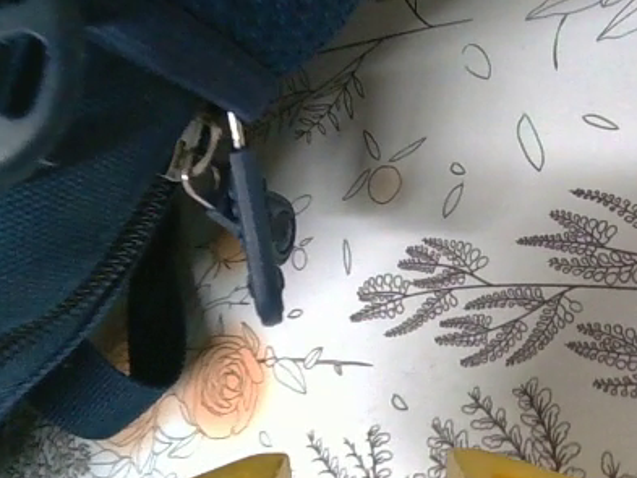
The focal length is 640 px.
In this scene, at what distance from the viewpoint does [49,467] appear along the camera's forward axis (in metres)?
0.203

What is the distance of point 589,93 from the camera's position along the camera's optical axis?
0.390 ft

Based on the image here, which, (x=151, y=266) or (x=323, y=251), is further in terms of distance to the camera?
(x=151, y=266)

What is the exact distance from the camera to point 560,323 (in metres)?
0.112

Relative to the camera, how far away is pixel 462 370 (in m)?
0.122

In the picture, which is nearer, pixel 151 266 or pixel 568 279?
pixel 568 279

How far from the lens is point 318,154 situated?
16.1 cm

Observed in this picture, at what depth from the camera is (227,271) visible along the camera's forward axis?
172 mm

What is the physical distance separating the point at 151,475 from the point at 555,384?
0.370 ft

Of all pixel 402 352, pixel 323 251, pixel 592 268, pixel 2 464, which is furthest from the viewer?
pixel 2 464

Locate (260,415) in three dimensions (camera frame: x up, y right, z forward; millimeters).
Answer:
(-42, -14, 152)

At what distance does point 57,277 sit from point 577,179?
9.4 cm

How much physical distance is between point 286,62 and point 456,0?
66mm

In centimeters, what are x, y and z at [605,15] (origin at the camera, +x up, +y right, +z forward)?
(4.4, 5.7, 12.1)

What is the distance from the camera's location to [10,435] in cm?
22.2

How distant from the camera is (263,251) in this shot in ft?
0.340

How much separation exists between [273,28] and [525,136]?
6.0 cm

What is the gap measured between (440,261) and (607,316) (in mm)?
36

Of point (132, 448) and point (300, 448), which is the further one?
point (132, 448)

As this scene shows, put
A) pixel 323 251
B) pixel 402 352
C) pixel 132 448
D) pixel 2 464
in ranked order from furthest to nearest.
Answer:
pixel 2 464, pixel 132 448, pixel 323 251, pixel 402 352

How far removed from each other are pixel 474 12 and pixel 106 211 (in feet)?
0.302

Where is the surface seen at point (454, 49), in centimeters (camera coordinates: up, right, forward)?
(4.3, 3.1, 14.2)

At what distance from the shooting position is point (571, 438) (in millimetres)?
106
